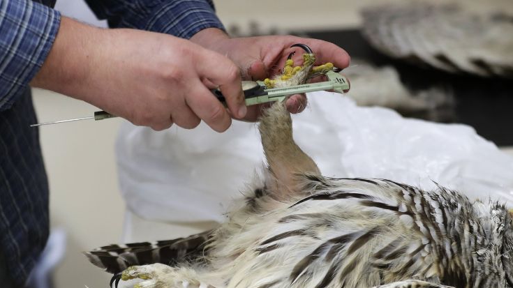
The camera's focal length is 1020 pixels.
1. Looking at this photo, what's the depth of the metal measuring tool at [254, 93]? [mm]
774 mm.
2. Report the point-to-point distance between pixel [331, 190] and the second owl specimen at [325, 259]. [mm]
65 mm.
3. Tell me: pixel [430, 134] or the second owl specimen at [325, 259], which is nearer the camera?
The second owl specimen at [325, 259].
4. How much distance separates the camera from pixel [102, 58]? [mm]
719 mm.
